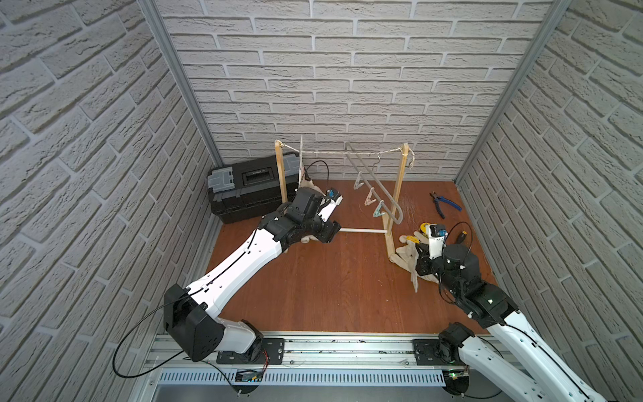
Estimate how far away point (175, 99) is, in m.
0.856
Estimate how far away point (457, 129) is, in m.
1.048
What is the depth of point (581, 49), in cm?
65.2
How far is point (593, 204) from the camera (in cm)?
61.7
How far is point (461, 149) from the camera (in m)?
1.131
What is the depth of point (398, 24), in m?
0.752
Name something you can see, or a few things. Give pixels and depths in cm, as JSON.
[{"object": "blue handled pliers", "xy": [436, 199], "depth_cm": 114.0}]
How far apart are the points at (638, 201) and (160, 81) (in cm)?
129.7
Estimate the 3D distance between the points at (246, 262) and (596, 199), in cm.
85.2
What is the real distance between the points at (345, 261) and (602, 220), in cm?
73.1
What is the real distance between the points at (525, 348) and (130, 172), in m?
0.997
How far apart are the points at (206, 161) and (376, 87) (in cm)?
78.9
